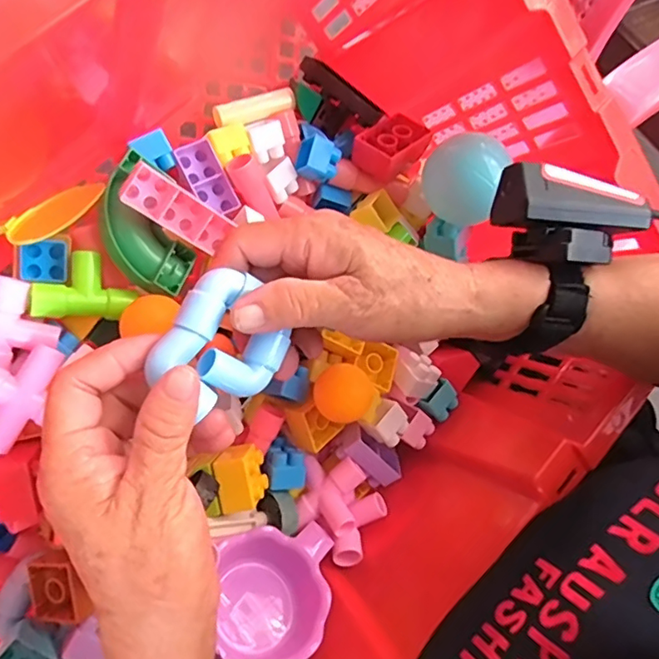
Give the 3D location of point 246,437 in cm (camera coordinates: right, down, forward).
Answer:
(-5.3, 7.0, 35.3)

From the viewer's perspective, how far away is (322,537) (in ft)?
1.137

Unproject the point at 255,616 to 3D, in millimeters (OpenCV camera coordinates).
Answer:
(-54, 210, 399)

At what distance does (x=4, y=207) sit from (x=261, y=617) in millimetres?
325

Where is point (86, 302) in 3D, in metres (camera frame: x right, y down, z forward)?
(-0.139, -0.015, 0.313)

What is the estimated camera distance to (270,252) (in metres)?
0.249

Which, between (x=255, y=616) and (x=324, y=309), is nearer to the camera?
(x=324, y=309)

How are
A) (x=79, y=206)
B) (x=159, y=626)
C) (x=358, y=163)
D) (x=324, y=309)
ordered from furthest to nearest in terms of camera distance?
1. (x=358, y=163)
2. (x=79, y=206)
3. (x=324, y=309)
4. (x=159, y=626)

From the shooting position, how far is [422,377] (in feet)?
1.198

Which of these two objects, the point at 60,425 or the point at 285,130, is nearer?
the point at 60,425

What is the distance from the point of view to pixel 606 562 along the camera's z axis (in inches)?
9.01

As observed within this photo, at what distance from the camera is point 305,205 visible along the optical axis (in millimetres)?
382

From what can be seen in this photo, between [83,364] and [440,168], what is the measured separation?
245 millimetres

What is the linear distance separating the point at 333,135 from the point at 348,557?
28.4cm

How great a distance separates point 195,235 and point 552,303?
0.673 feet

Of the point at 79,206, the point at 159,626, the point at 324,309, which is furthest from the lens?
the point at 79,206

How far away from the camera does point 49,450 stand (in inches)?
8.29

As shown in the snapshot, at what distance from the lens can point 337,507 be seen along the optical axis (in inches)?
13.78

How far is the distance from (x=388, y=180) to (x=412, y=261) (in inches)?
5.30

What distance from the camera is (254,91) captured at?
373mm

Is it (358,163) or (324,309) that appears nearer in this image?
(324,309)

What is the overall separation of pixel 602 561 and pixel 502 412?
13.6 centimetres

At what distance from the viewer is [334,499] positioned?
0.352 m
